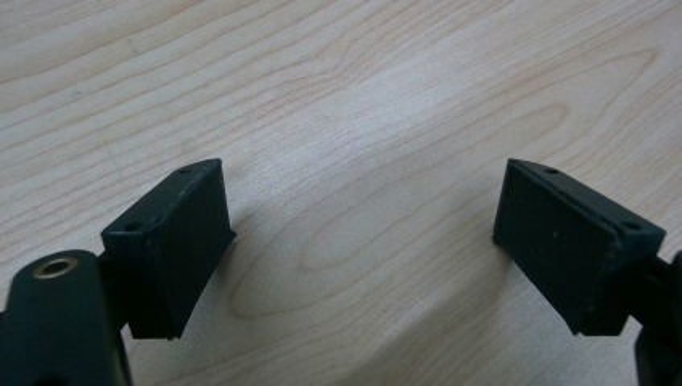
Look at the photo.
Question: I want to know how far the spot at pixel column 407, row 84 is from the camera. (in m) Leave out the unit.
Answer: 0.125

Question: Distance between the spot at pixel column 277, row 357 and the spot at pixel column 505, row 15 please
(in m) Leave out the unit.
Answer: 0.150

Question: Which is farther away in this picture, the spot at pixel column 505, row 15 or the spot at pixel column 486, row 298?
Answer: spot at pixel column 505, row 15

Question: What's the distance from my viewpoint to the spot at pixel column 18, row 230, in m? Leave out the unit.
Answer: 0.102

